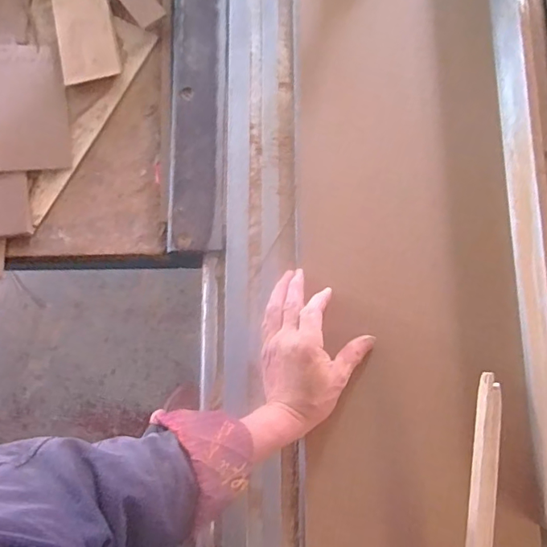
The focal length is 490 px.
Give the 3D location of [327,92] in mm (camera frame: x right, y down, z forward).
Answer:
(68, -217, 625)

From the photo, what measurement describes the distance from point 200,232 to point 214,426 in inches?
9.69

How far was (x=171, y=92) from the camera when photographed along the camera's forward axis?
2.191 ft

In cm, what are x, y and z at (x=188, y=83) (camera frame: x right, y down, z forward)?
(-10.3, -23.3, 65.6)

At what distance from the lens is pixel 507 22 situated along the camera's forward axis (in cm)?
58.1

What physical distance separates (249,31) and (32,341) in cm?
110.9

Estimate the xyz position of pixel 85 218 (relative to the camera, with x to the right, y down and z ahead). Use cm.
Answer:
(-23.0, -6.5, 64.8)

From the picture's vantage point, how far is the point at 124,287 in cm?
147.8

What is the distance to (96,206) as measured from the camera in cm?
65.1

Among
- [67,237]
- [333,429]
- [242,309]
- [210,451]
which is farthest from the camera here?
[67,237]

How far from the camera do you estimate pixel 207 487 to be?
394 mm

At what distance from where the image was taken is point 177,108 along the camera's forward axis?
0.65m

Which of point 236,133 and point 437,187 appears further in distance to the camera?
point 236,133

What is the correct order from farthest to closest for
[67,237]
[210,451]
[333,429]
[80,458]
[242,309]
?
[67,237], [242,309], [333,429], [210,451], [80,458]

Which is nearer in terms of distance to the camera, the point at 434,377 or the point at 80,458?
the point at 80,458

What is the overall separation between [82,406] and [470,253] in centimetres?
117.7

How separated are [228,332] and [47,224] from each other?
273 millimetres

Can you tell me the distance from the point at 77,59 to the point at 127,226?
0.749ft

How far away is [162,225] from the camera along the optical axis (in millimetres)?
638

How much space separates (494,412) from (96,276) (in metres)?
1.30

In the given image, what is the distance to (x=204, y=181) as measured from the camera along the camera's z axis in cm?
61.3

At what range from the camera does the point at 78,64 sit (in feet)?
2.25

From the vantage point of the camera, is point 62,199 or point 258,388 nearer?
point 258,388
